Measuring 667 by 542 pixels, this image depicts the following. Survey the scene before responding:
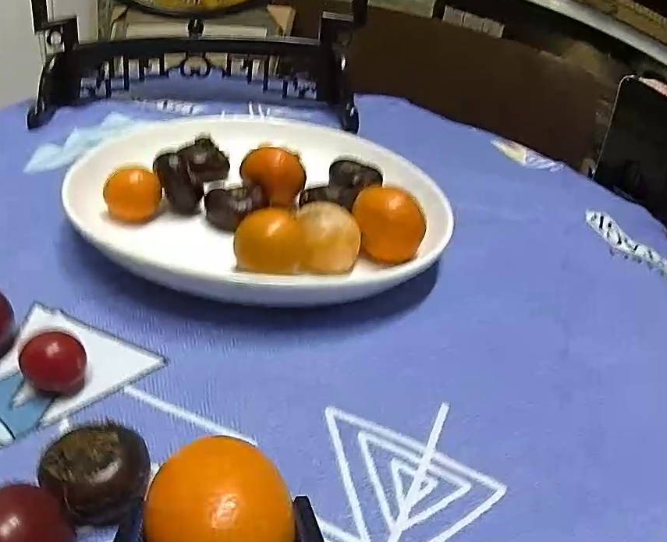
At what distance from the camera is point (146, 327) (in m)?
0.224

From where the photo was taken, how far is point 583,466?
20.0 cm

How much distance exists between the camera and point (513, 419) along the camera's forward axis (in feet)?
0.712

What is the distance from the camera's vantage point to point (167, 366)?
0.676 ft

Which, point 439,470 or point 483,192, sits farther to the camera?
point 483,192

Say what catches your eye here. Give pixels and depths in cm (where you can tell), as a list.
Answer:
- chestnut (95, 472): 13.1 cm
- plate (140, 249)

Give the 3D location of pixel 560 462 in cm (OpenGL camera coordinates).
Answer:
(11.4, -8.2, -20.0)

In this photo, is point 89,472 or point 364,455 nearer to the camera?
point 89,472

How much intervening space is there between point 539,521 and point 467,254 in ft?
0.663

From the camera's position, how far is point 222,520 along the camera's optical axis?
87 millimetres

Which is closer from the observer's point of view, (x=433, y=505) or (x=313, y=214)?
(x=433, y=505)

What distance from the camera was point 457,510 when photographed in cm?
17.1

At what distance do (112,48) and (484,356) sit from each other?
0.549 metres

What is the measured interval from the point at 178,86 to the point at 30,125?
0.190m

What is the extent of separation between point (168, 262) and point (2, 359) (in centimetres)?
9.6

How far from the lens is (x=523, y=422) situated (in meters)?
0.217

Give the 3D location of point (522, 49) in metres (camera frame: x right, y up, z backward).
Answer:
(0.489, 0.568, -1.047)

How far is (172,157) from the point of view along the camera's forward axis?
12.01 inches
